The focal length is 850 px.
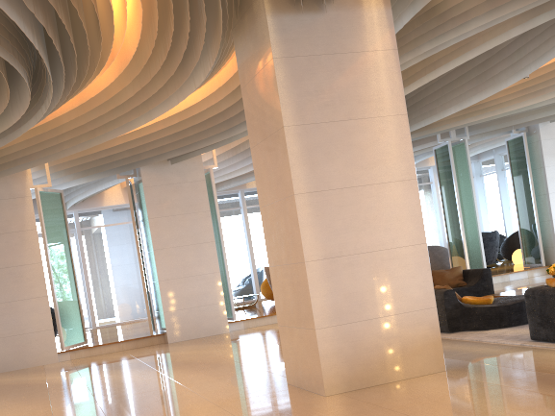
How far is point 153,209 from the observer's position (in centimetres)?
1708

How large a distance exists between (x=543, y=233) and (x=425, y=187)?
7522mm

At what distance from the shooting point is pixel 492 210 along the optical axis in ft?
89.1

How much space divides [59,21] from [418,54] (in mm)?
4302

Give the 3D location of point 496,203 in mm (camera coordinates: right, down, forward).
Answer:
(6978, -159, 26875)

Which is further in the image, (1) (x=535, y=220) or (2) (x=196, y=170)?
(1) (x=535, y=220)

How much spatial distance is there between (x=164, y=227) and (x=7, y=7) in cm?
1038

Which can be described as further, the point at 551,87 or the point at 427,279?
the point at 551,87

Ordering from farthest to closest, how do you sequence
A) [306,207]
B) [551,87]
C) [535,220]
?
1. [535,220]
2. [551,87]
3. [306,207]

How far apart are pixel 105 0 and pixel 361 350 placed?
4830mm

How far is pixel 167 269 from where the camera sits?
55.9 ft

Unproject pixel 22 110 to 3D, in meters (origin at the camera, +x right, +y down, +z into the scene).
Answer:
(-3.04, -1.15, 10.57)

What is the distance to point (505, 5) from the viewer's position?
9.03 meters

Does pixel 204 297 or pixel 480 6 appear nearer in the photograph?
pixel 480 6

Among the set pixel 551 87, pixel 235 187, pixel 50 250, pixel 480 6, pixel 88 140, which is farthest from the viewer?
pixel 235 187

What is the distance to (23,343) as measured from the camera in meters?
16.4

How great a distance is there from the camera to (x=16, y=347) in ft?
53.8

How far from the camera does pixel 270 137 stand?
326 inches

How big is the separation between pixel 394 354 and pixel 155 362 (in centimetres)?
641

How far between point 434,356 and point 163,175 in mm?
10116

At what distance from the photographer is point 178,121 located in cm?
1449

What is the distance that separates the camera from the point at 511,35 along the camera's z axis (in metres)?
10.2

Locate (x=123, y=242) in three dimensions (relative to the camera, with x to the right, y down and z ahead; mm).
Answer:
(-4343, 999, 24473)
